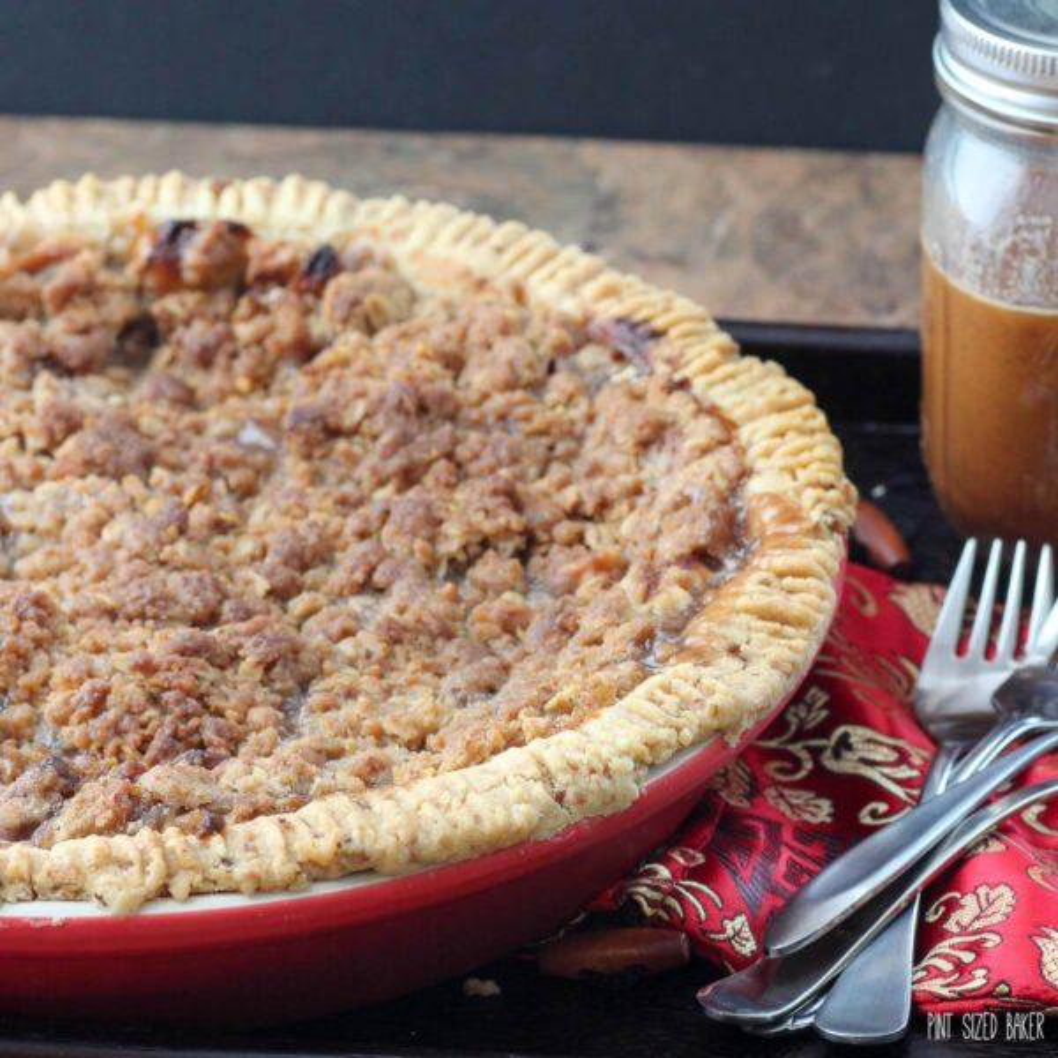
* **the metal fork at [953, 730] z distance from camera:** 64 centimetres
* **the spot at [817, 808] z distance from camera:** 62 centimetres
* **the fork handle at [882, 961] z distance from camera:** 58 centimetres
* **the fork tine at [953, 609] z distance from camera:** 66 centimetres
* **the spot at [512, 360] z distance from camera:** 67 centimetres
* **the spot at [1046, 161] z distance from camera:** 65 centimetres
